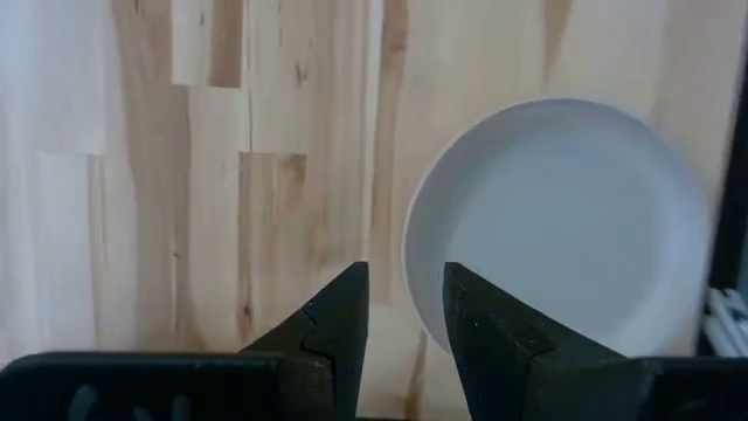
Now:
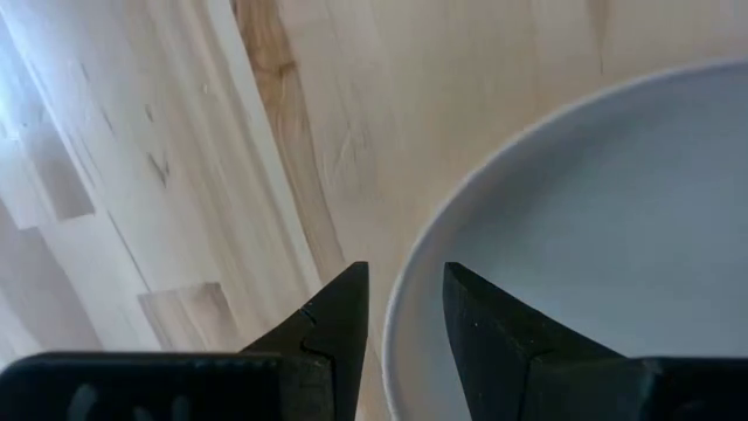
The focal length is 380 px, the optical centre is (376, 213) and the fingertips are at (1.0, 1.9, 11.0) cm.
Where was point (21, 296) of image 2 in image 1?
[141, 131]
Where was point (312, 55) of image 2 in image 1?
[415, 47]
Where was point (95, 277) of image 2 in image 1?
[213, 132]
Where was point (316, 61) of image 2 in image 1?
[416, 51]
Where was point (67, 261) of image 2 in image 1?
[197, 115]
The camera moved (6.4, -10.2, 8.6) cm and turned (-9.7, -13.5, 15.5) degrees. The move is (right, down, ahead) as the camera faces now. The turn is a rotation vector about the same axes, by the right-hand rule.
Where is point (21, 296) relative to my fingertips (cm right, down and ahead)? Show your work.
Match in image 1: (141, 131)
Lens distortion: small
Corrected for the turn = (141, 131) rotated by (9.7, 13.5, -15.5) degrees = (224, 125)
Disparity in x = 224 − 21 = 203 px
Pixels from centre = 224 − 376 = -152 px
Depth = (focal length × move right − pixels from centre × move ahead) ÷ disparity = (380 × 6.4 − (-152) × 8.6) ÷ 203 = (2432 − (-1307.2)) ÷ 203 = 3739.2 ÷ 203 = 18.4 cm
Right of the camera ≈ -17.4 cm
Down from the camera ≈ 4.1 cm
From the fingertips = (right, down, depth) − fingertips = (-17.4, 4.1, 18.4) − (1.0, 1.9, 11.0) = (-18.4, 2.2, 7.4) cm
Would closing now pinch that exact spot? no
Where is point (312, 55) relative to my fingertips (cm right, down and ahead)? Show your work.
Match in image 1: (415, 47)
Lens distortion: small
Corrected for the turn = (415, 47) rotated by (9.7, 13.5, -15.5) degrees = (454, -64)
Disparity in x = 454 − 312 = 142 px
Pixels from centre = 454 − 376 = 78 px
Depth = (focal length × move right − pixels from centre × move ahead) ÷ disparity = (380 × 6.4 − 78 × 8.6) ÷ 142 = (2432 − 670.8) ÷ 142 = 1761.2 ÷ 142 = 12.4 cm
Right of the camera = (x − centre x) × depth ÷ focal length = (312 − 376) × 12.4 ÷ 380 = -2.1 cm
Down from the camera = (y − centre y) × depth ÷ focal length = (55 − 213) × 12.4 ÷ 380 = -5.2 cm
From the fingertips = (right, down, depth) − fingertips = (-2.1, -5.2, 12.4) − (1.0, 1.9, 11.0) = (-3.1, -7.1, 1.4) cm
Would closing now pinch that exact spot? no
